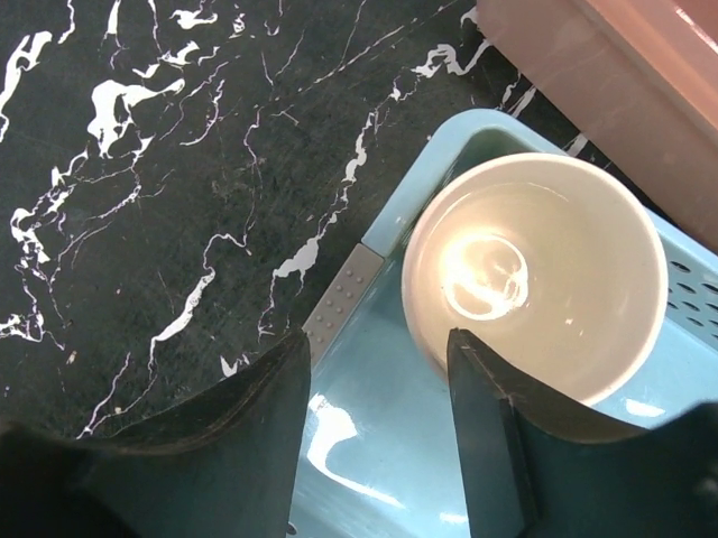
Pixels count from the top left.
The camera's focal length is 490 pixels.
<question>Work out how far point <57, 161> is from the camera's viewpoint.
(A) 26.3 cm (B) 161.2 cm (C) 48.1 cm (D) 88.1 cm</question>
<answer>A</answer>
<question>distance from camera to point <416, 448>?
(A) 25.3 cm (B) 41.3 cm</question>
<answer>A</answer>
<question>What's the depth of point <534, 323> in this frame?
(A) 66.4 cm (B) 17.8 cm (C) 34.4 cm (D) 9.3 cm</question>
<answer>B</answer>
<question>Point <412, 365> is less than 50 cm from camera, true?
(A) No (B) Yes</question>
<answer>B</answer>
